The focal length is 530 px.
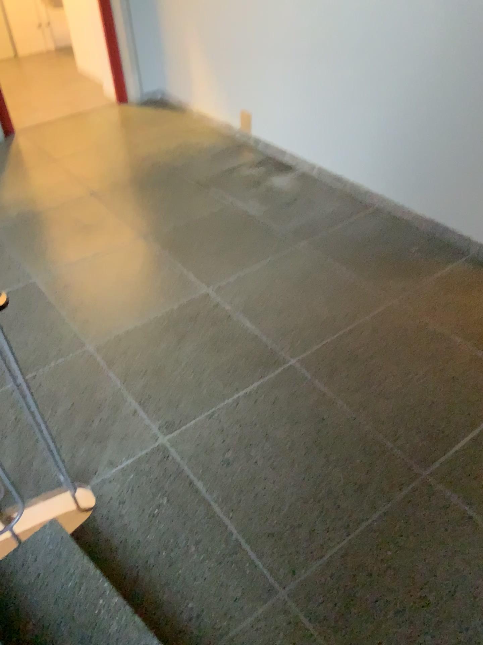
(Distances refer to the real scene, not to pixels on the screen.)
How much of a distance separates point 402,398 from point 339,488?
1.70 ft

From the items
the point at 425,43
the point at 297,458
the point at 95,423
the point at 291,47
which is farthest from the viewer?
the point at 291,47

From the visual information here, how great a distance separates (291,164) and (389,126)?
94 centimetres

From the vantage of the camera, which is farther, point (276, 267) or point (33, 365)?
point (276, 267)

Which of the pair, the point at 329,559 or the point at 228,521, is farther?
the point at 228,521

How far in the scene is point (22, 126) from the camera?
473 centimetres

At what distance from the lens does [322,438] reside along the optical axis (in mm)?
2084

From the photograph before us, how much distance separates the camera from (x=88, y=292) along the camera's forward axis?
9.39 ft

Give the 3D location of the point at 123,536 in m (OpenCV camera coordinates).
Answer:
(-0.40, 0.75, 1.82)

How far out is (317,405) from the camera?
2205mm

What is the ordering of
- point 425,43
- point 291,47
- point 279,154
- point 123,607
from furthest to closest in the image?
point 279,154 → point 291,47 → point 425,43 → point 123,607

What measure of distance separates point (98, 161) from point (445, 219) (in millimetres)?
2586

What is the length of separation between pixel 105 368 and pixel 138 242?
104 centimetres

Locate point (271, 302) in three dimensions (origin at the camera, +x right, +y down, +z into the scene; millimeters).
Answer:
(160, -68, 2729)

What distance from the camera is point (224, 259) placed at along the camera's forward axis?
3.04 meters

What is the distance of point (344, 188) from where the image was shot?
11.6 ft

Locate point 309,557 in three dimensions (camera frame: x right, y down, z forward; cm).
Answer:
(22, 78, 173)

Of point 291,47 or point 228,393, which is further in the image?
point 291,47

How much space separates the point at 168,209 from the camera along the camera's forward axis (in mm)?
3496

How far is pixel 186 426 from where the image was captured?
7.10 ft

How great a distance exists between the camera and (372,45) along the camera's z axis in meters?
2.94

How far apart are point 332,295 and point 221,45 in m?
2.38

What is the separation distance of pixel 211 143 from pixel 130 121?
0.93 meters
